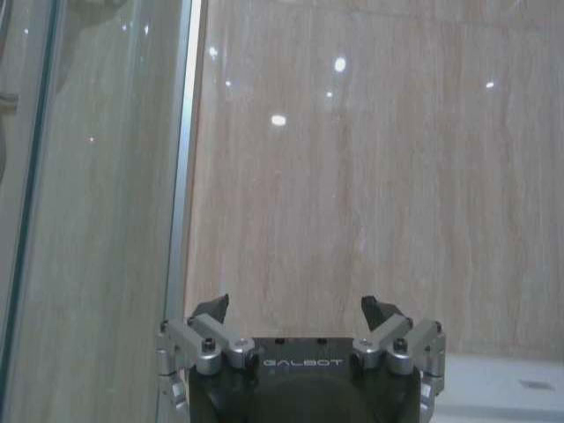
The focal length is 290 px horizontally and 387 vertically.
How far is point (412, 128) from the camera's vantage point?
605mm

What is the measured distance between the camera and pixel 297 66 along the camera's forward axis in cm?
61.5

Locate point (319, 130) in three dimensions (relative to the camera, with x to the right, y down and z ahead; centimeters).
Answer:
(7.6, -13.6, 59.2)

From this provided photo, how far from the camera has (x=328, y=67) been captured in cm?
61.9

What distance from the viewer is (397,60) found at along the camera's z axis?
63.1 cm

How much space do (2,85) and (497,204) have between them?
1056 millimetres

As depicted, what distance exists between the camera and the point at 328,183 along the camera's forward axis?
0.57 metres

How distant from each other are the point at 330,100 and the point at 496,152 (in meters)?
0.38

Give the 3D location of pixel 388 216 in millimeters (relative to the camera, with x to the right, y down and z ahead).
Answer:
(213, -2, 572)

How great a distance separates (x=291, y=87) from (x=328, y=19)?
159 mm

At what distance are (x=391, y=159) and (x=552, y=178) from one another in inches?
14.19

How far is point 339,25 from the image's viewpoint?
2.097 ft

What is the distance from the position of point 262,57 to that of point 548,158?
25.51 inches

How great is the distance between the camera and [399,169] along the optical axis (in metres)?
0.59

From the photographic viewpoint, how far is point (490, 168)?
60.3 cm

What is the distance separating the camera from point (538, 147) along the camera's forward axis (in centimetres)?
61.1

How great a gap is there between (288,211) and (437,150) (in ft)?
1.11

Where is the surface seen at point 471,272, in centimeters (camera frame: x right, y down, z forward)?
(38.1, 8.4, 56.7)
